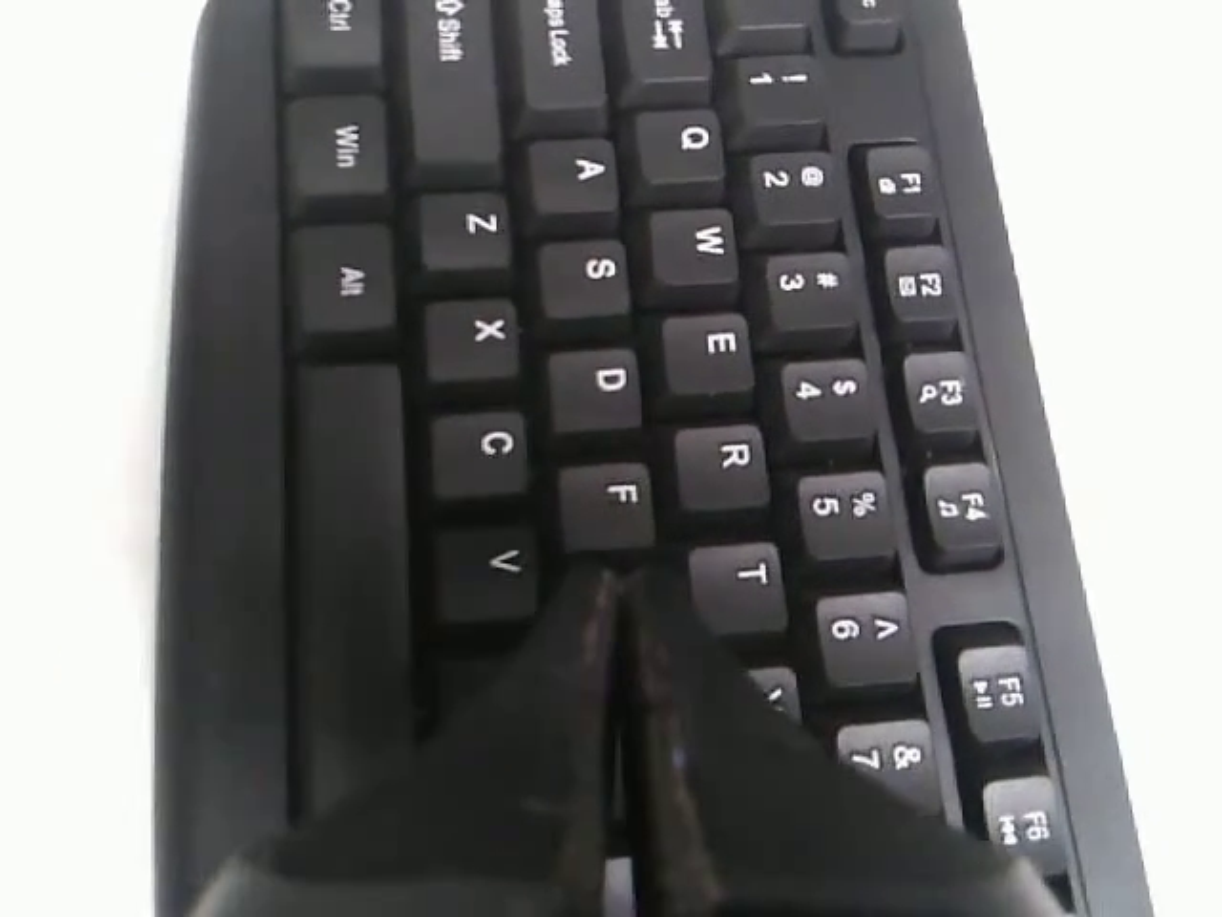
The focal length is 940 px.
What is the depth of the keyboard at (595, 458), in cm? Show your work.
Actual span ≈ 14.4 cm
Endpoints: (167, 458), (1053, 458)
Apparent span = 1053 - 167 = 886 px
Depth = focal length × actual span / apparent span = 940 × 14.4 / 886 = 15.3 cm
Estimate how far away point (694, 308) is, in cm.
15.8
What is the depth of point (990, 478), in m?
0.15
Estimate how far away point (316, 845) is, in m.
0.06
